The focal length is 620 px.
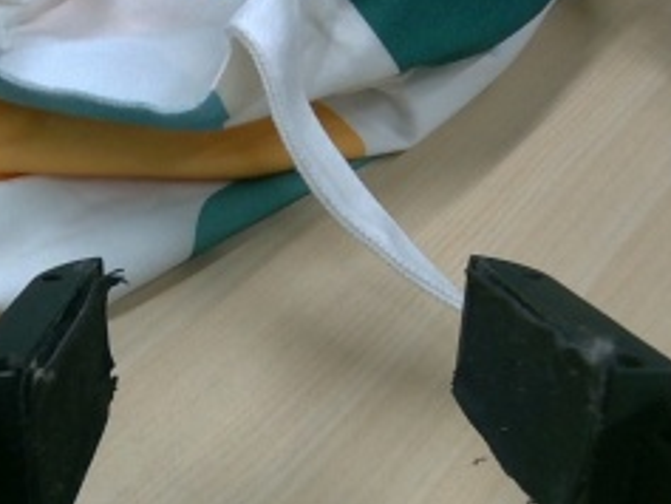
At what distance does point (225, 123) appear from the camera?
17.3 centimetres

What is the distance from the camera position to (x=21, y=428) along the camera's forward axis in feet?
0.208

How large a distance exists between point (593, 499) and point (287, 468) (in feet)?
0.312

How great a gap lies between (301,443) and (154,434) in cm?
3.9

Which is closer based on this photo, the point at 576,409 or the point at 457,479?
the point at 576,409

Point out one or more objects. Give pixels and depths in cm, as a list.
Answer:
- cloth bag [106, 100]: 16.0 cm

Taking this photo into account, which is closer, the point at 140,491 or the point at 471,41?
the point at 140,491

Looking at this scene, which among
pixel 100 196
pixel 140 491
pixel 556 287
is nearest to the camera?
pixel 556 287

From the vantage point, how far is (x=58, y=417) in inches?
2.79

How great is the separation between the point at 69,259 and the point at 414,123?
0.412 feet

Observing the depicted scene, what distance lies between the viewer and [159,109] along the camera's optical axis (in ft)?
0.535

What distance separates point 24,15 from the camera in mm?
212

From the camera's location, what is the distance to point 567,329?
8.0 cm

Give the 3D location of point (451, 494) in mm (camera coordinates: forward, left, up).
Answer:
(161, -29, -61)

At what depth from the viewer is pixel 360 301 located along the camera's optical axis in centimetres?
19.2

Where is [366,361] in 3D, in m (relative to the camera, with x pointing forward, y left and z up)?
(0.180, -0.008, -0.031)

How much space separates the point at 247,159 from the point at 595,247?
0.389 feet

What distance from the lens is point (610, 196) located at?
234 mm
